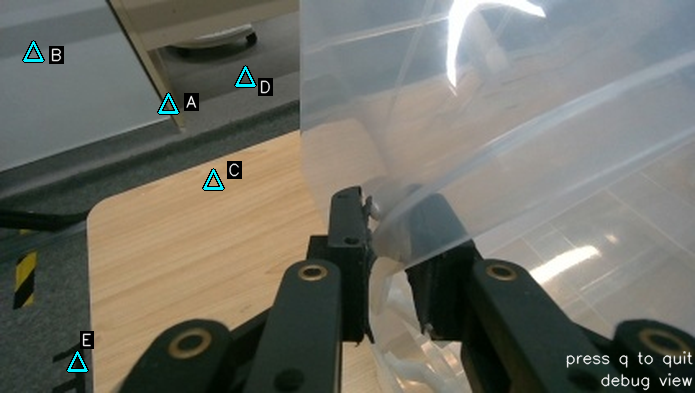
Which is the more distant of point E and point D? Point D.
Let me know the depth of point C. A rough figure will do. About 43 cm.
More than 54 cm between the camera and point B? Yes.
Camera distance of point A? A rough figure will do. About 131 cm.
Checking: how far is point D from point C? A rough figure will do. About 134 cm.
